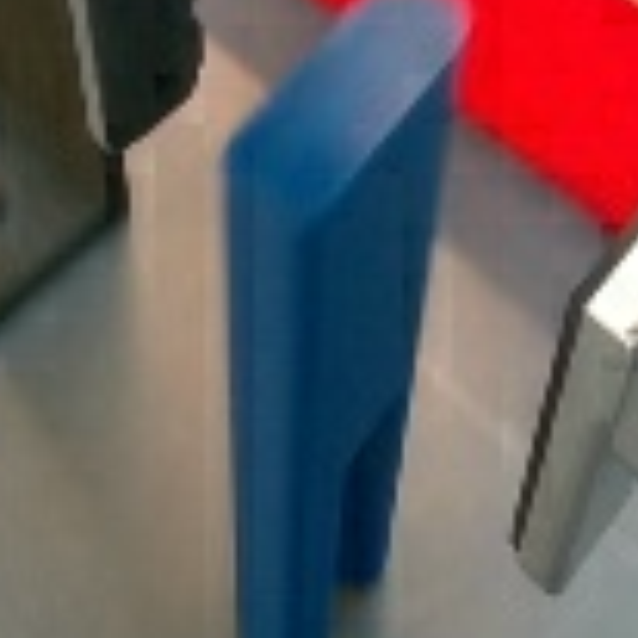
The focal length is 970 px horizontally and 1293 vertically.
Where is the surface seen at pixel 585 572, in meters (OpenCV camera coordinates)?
(0.057, 0.041, 0.207)

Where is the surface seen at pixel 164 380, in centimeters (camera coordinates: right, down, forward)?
(-3.7, 1.1, 23.0)

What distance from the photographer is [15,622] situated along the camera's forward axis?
0.195 metres

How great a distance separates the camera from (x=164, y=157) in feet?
0.882

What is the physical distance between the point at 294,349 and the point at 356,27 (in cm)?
3.3

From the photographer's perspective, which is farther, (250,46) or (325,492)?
(250,46)

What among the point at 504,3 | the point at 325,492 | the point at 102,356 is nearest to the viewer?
the point at 325,492

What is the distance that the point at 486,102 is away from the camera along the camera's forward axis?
0.274m

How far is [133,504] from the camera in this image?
211 millimetres

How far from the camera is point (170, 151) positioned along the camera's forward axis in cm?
27.0

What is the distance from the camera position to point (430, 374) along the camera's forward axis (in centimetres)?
23.4

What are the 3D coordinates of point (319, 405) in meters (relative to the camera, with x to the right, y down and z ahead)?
(0.000, 0.009, 0.136)

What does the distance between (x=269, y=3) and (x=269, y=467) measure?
18.5 cm

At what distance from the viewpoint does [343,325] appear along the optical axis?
13.3cm

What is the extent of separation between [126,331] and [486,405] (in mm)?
88

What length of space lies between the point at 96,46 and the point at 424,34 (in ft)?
0.163

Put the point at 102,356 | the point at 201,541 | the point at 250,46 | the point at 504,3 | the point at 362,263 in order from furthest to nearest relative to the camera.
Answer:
the point at 250,46
the point at 504,3
the point at 102,356
the point at 201,541
the point at 362,263

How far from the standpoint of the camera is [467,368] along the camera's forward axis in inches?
9.26

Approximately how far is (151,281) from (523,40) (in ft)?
0.347

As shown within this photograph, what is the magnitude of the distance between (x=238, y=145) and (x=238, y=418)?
0.114 ft

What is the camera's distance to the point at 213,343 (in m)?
0.236

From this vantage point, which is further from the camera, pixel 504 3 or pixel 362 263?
pixel 504 3
